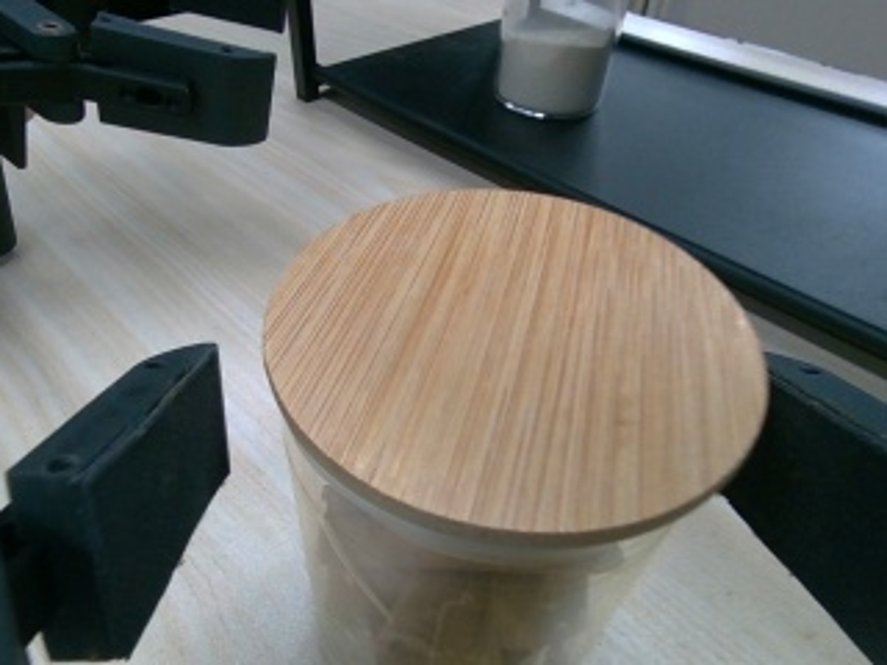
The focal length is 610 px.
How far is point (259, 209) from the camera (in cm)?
30.9
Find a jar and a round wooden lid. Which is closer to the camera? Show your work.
Jar: at (558, 34), depth ≈ 31.8 cm
Round wooden lid: at (516, 358), depth ≈ 9.8 cm
Compare the depths: 9.8 < 31.8
Closer to the camera: round wooden lid
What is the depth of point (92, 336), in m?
0.229
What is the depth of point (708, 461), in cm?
7.4
